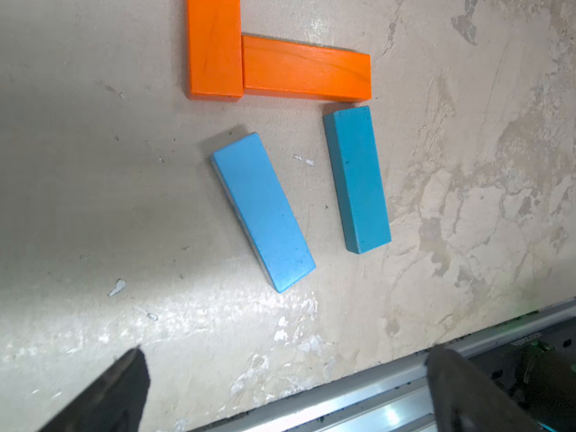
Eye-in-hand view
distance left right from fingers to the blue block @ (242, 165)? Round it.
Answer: 3 cm to the left
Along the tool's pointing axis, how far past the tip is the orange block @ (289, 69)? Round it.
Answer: 13 cm
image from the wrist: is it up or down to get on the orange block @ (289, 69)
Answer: up
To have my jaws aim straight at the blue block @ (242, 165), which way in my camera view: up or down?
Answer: up
